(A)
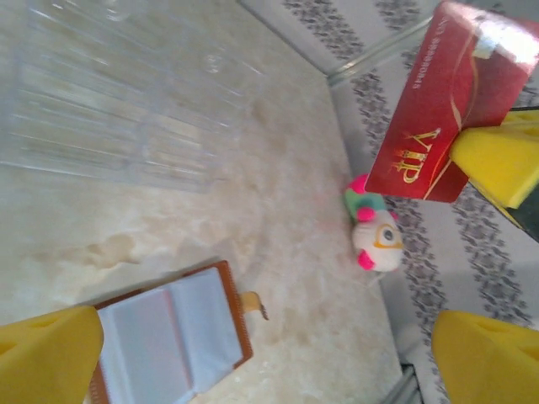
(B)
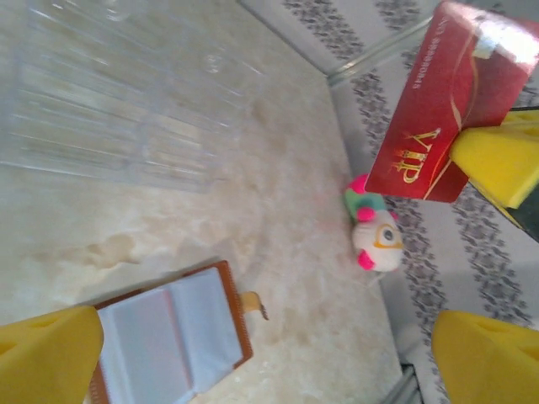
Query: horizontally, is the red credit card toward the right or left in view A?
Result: Right.
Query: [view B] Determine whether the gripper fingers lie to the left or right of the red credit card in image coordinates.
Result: Left.
